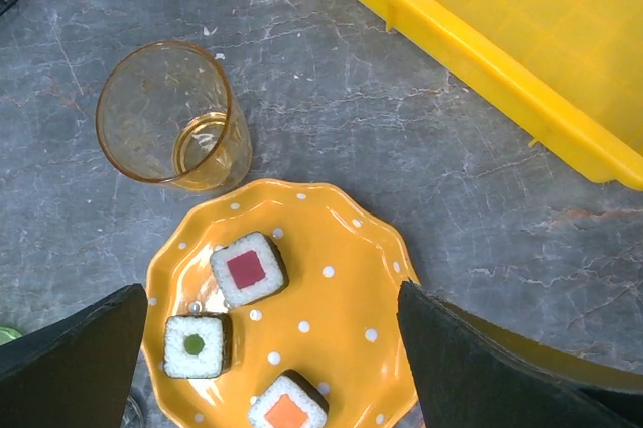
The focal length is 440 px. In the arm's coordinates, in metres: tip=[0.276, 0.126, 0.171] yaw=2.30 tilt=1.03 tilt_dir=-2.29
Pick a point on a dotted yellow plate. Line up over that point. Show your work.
Dotted yellow plate: at (318, 331)
Going straight down, the gripper lands at: (320, 295)
Gap right in the picture: about -0.001 m
Gap up in the picture: about -0.024 m
Picture right, in the arm's axes = (cos(yaw), sin(yaw)) = (cos(2.30), sin(2.30)) = (-0.666, 0.746)
Picture up, in the arm's axes = (-sin(yaw), cos(yaw)) = (-0.746, -0.666)
Move = gap right * picture right + gap up * picture up = -0.001 * (-0.666, 0.746) + (-0.024) * (-0.746, -0.666) = (0.019, 0.015) m
Goal = tip + move = (0.276, 0.126) + (0.019, 0.015) = (0.295, 0.141) m
Distance to move = sqrt(0.019^2 + 0.015^2) = 0.024 m
Already lined up (within 0.02 m)? 0.024 >= 0.02, so no
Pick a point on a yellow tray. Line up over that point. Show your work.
Yellow tray: at (586, 65)
Going straight down, the gripper lands at: (320, 295)
Gap right in the picture: about 0.177 m
Gap up in the picture: about 0.147 m
Picture right, in the arm's axes = (cos(yaw), sin(yaw)) = (cos(2.30), sin(2.30)) = (-0.666, 0.746)
Picture up, in the arm's axes = (-sin(yaw), cos(yaw)) = (-0.746, -0.666)
Move = gap right * picture right + gap up * picture up = 0.177 * (-0.666, 0.746) + 0.147 * (-0.746, -0.666) = (-0.228, 0.034) m
Goal = tip + move = (0.276, 0.126) + (-0.228, 0.034) = (0.048, 0.160) m
Distance to move = sqrt((-0.228)^2 + 0.034^2) = 0.231 m
Already lined up (within 0.02 m)? 0.231 >= 0.02, so no
